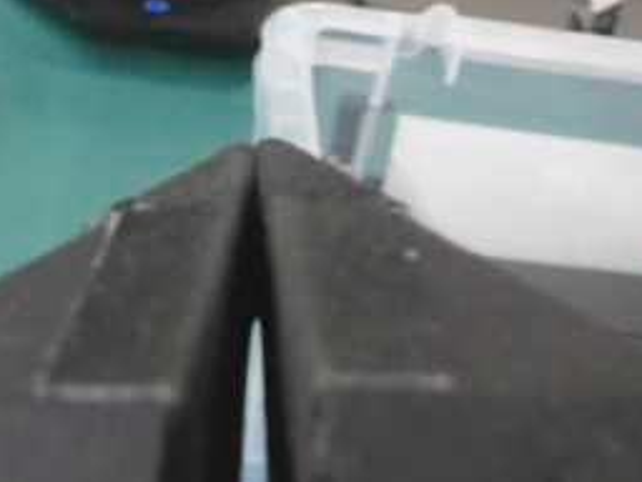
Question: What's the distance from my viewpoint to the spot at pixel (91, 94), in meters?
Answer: 0.728 meters

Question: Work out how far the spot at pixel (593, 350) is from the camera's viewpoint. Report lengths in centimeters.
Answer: 10.1 centimeters

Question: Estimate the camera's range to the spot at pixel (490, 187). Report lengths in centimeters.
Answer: 52.2 centimeters

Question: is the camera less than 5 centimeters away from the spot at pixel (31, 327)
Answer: no

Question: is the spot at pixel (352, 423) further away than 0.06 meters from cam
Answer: yes

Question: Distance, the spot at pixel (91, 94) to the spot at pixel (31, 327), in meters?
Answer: 0.636 meters

